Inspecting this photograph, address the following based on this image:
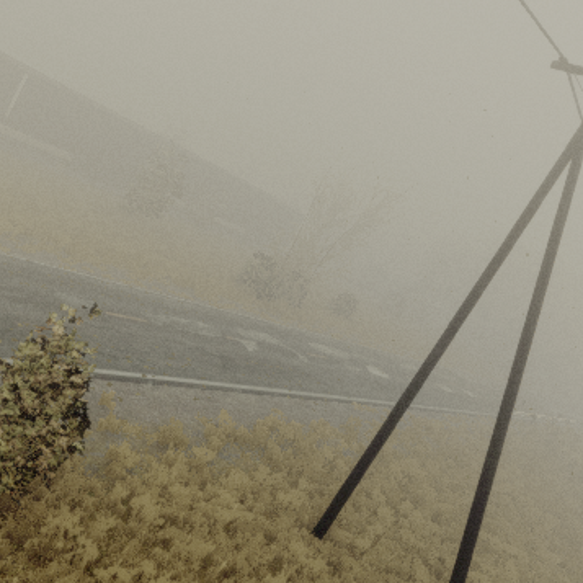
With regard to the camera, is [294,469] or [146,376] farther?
[146,376]

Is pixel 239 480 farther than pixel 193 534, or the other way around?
pixel 239 480

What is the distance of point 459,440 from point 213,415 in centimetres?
1492

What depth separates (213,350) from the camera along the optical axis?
19716 mm

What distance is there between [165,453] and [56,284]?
8370 mm

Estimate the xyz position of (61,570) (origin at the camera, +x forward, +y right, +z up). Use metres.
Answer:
(8.33, -3.24, -4.04)

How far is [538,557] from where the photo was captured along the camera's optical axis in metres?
17.1

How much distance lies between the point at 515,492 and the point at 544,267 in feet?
49.4

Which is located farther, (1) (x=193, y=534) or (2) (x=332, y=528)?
(2) (x=332, y=528)

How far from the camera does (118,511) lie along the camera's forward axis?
34.3 feet

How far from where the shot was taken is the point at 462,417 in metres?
30.0

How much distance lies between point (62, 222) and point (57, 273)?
790 centimetres

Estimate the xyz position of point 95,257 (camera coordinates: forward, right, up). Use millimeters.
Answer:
(23773, -8158, 1498)

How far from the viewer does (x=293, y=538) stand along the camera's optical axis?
11.7m

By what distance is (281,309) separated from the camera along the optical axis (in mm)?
32151

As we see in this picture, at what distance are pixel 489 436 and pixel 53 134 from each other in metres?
33.9

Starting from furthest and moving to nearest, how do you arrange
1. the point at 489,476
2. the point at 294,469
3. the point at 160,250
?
the point at 160,250, the point at 294,469, the point at 489,476

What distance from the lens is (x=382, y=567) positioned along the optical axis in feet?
39.6

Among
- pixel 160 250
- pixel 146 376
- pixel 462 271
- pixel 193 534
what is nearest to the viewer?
pixel 193 534

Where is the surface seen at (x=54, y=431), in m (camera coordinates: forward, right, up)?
(8.40, -3.40, -2.06)
